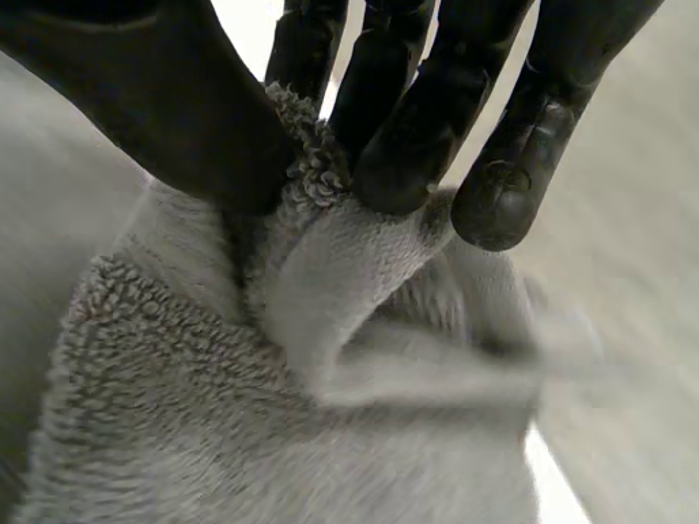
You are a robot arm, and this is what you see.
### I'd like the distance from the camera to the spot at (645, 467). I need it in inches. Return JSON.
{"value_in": 20.9}

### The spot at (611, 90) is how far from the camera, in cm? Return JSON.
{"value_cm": 55.9}

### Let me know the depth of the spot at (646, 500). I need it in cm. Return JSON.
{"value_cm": 52.8}

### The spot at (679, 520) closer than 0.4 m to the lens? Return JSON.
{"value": false}

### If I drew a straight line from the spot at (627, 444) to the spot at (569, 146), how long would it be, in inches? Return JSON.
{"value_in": 12.1}

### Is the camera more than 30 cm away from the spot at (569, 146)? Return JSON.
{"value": true}

